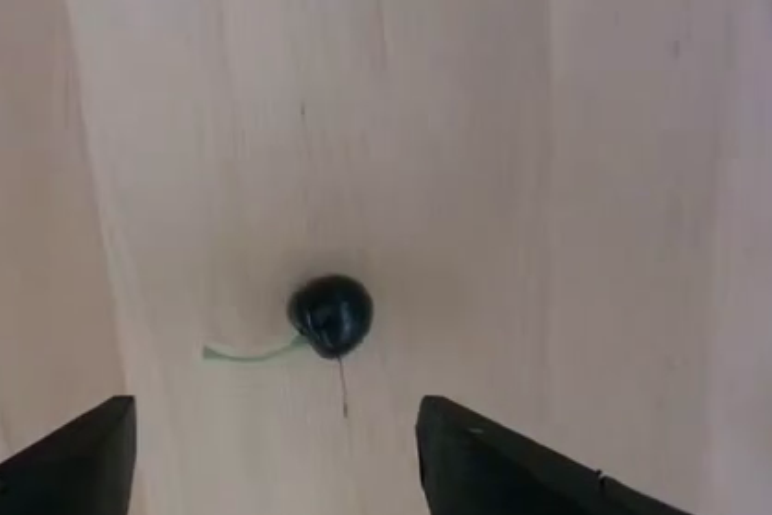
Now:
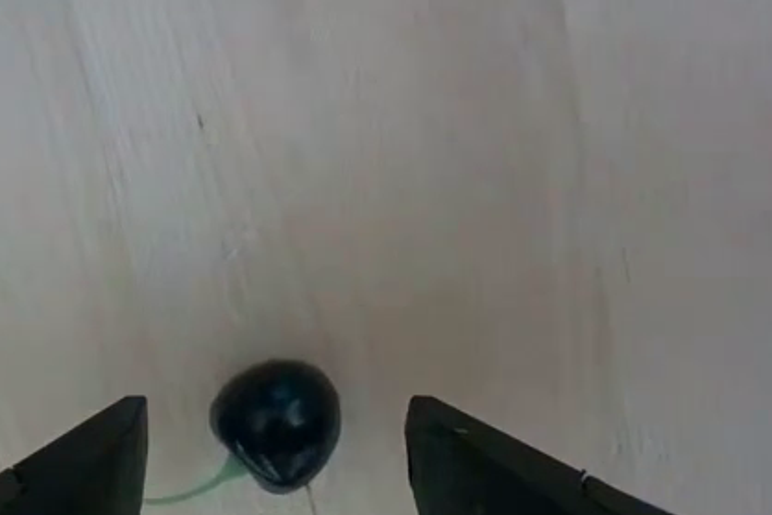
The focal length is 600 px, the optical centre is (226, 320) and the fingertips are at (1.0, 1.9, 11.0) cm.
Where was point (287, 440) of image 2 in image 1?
[337, 324]
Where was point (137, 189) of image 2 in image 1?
[252, 141]
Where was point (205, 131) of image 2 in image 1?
[305, 117]
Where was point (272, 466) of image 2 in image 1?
[327, 338]
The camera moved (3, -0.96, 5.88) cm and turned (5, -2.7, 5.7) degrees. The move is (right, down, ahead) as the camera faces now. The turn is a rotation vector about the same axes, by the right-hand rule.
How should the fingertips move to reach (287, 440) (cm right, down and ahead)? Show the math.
Same point in image 1: (337, 324)
Lens distortion: small
Corrected for the turn = (337, 324) rotated by (-5, 2.7, -5.7) degrees = (369, 364)
Shift in x = 369 - 287 = 82 px
Pixels from centre = 369 - 226 = 143 px
Depth = (focal length * move right - pixels from centre * move ahead) / shift = (600 * 3 - 143 * 5.88) / 82 = (1800 - 840.84) / 82 = 959.16 / 82 = 11.7 cm
Right of the camera = (x - centre x) * depth / focal length = (287 - 226) * 11.7 / 600 = 1.2 cm
Down from the camera = (y - centre y) * depth / focal length = (440 - 320) * 11.7 / 600 = 2.3 cm
From the fingertips = (right, down, depth) - fingertips = (1.2, 2.3, 11.7) - (1.0, 1.9, 11.0) = (0.2, 0.4, 0.7) cm
Between the fingers? maybe
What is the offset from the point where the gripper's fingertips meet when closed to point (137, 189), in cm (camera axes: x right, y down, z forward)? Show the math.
Same point in image 1: (252, 141)
Lens distortion: small
Corrected for the turn = (252, 141) rotated by (-5, 2.7, -5.7) degrees = (264, 193)
Shift in x = 264 - 137 = 127 px
Pixels from centre = 264 - 226 = 38 px
Depth = (focal length * move right - pixels from centre * move ahead) / shift = (600 * 3 - 38 * 5.88) / 127 = (1800 - 223.44) / 127 = 1576.56 / 127 = 12.4 cm
Right of the camera = (x - centre x) * depth / focal length = (137 - 226) * 12.4 / 600 = -1.8 cm
Down from the camera = (y - centre y) * depth / focal length = (189 - 320) * 12.4 / 600 = -2.7 cm
From the fingertips = (right, down, depth) - fingertips = (-1.8, -2.7, 12.4) - (1.0, 1.9, 11.0) = (-2.8, -4.6, 1.4) cm
Between the fingers? no
